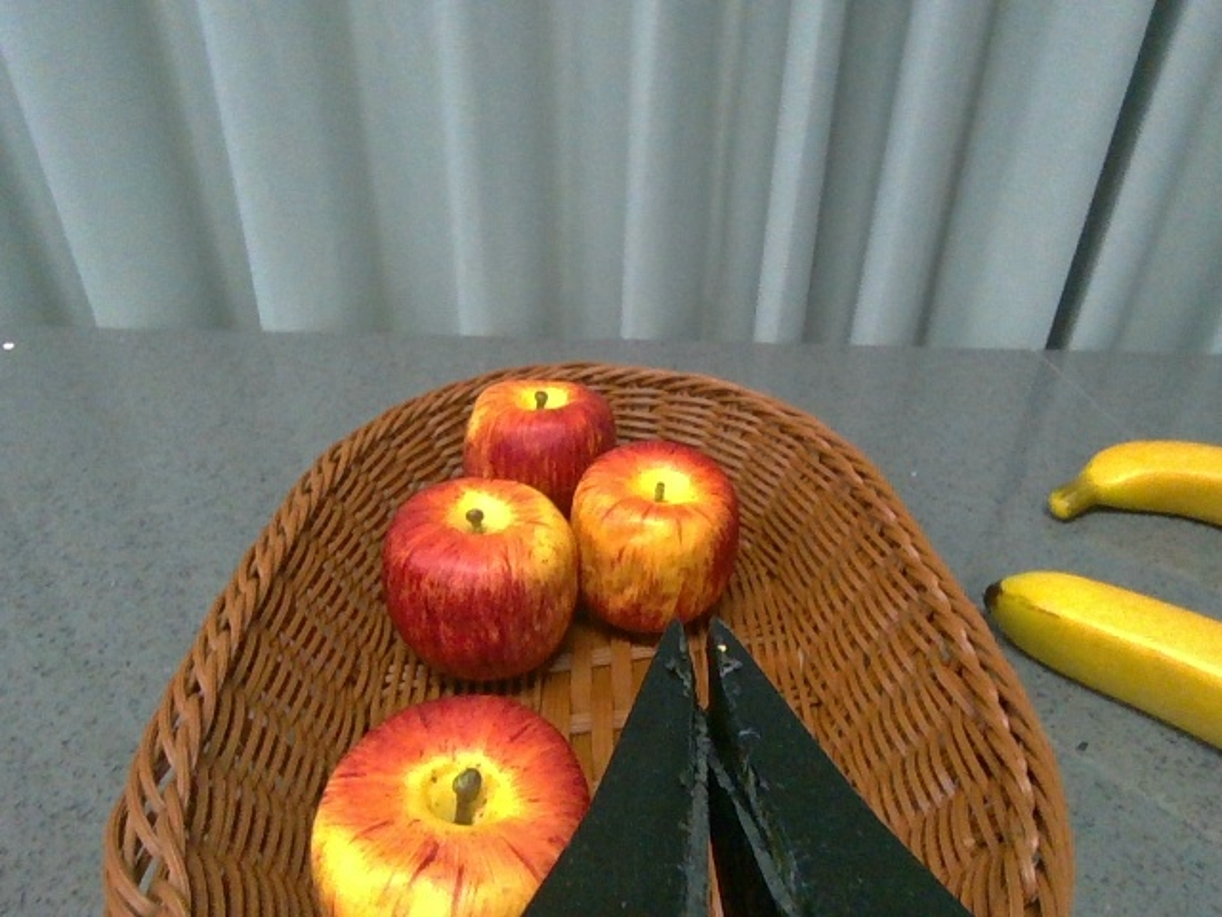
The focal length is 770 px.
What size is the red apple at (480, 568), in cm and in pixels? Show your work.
Actual size ≈ 7.2 cm
Endpoints: (480, 480), (480, 679)
Apparent size = 679 − 480 = 199 px
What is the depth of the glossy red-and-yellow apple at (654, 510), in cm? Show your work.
Actual size ≈ 7.6 cm
Endpoints: (654, 440), (654, 631)
Apparent size = 631 − 440 = 191 px
Distance from the camera = focal length × actual size / apparent size = 770 × 7.6 / 191 = 30.6 cm
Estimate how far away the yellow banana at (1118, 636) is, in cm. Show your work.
Actual size ≈ 4.2 cm
Endpoints: (1094, 689), (1139, 592)
Apparent size = √((1139 − 1094)² + (689 − 592)²) = 107 px
Distance from the camera = focal length × actual size / apparent size = 770 × 4.2 / 107 = 30.2 cm
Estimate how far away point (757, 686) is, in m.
0.08
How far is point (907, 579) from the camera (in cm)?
26.3
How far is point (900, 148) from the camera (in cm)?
54.9
